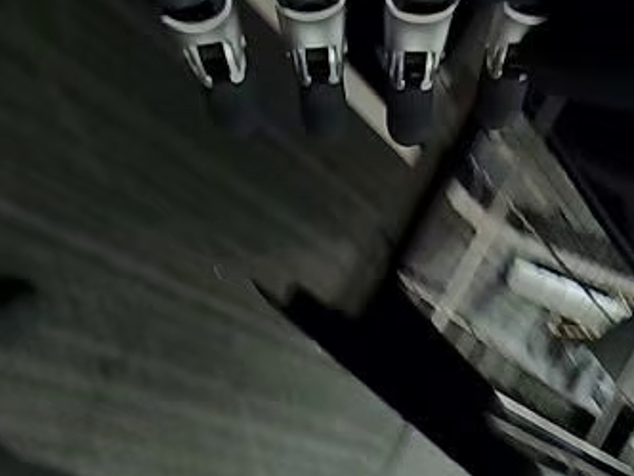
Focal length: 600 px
The distance from the camera to pixel (191,174) is 31.6 in.
The image puts pixel (130,276) at a depth of 31.9 in.
The depth of pixel (340,473) is 44.1 in.
Of pixel (233,389) and pixel (16,184), the more distant from the viewpoint is pixel (233,389).
Pixel (249,144) sits 32.3 in from the camera.
As far as I can tell, pixel (335,213) is 36.4 in from the camera.
